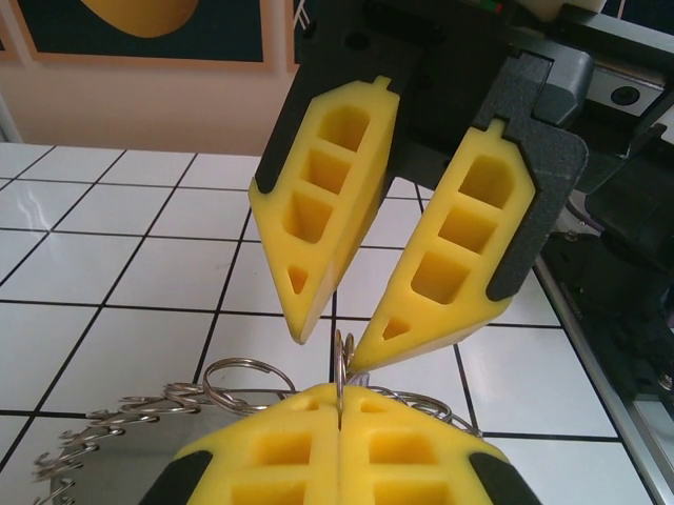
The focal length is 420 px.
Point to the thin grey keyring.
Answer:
(339, 351)

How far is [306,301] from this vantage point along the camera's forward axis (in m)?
0.10

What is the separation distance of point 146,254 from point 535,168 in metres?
0.40

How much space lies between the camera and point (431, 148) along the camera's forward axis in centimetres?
13.4

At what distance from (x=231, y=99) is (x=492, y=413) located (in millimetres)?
519

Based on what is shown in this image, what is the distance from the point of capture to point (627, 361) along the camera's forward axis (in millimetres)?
323

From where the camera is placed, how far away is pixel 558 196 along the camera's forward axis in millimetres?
90

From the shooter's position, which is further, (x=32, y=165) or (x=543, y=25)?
(x=32, y=165)

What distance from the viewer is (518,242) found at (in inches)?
3.57

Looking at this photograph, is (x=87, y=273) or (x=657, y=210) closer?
(x=657, y=210)

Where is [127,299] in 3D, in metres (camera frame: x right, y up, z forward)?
(-0.182, -0.039, 0.364)

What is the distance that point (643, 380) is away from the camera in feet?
1.03

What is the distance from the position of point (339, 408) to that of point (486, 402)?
10.19 inches

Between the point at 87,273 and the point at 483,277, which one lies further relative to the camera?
the point at 87,273

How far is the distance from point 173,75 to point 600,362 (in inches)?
23.73

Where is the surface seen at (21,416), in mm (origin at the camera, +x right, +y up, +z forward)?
(-211, -108, 277)

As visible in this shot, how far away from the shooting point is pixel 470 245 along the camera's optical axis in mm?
100

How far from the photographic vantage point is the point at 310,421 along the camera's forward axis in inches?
2.92
